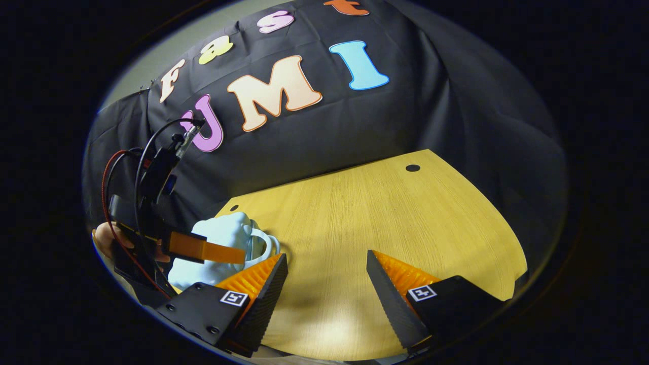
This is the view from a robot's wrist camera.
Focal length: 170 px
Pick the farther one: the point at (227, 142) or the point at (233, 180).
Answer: the point at (233, 180)
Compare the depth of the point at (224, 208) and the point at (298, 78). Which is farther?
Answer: the point at (224, 208)
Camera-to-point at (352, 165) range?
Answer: 71.2 cm
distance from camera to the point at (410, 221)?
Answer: 34.7 cm
